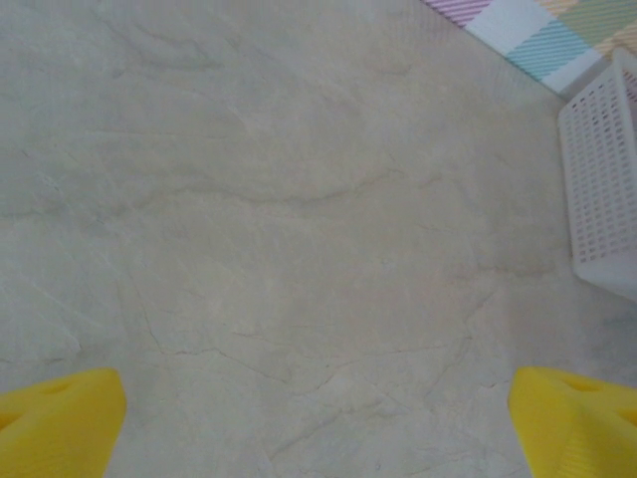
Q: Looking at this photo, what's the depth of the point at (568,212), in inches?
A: roughly 21.6in
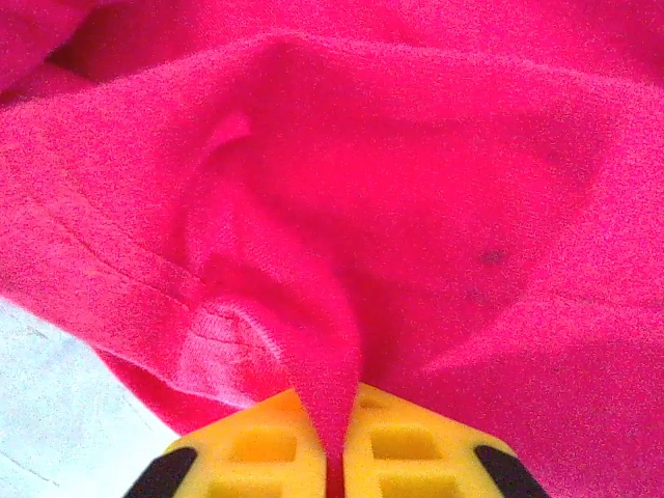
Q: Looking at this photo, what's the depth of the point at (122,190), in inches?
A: roughly 4.4in
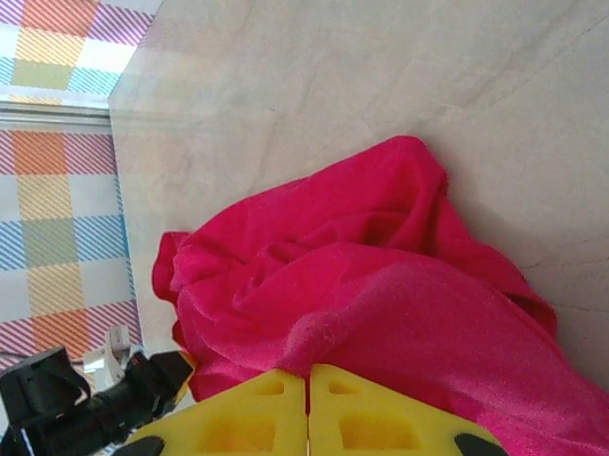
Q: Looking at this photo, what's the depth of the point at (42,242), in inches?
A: roughly 31.9in
